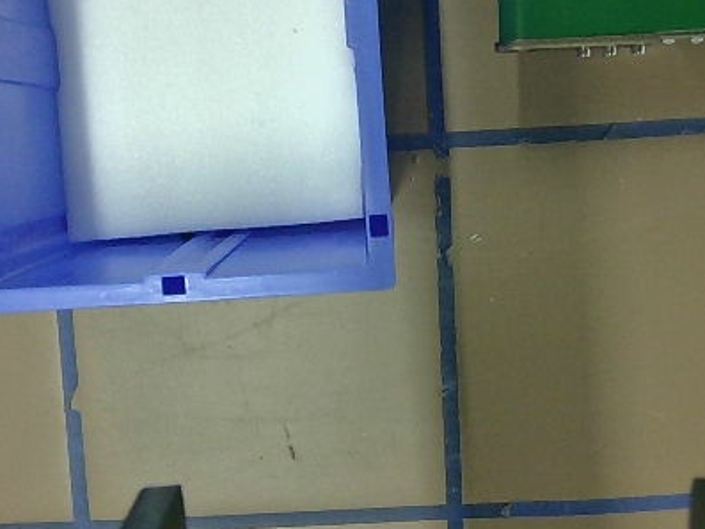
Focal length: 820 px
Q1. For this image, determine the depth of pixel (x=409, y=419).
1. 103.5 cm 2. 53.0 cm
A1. 2. 53.0 cm

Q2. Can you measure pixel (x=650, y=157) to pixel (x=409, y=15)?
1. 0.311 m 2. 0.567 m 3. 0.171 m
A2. 3. 0.171 m

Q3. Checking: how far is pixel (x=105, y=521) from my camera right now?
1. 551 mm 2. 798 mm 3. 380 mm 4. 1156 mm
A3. 1. 551 mm

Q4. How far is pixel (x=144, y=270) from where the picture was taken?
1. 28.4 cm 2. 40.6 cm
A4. 2. 40.6 cm

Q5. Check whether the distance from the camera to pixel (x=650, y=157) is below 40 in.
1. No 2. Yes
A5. 2. Yes

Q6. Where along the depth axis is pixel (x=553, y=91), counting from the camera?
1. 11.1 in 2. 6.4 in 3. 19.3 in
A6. 3. 19.3 in

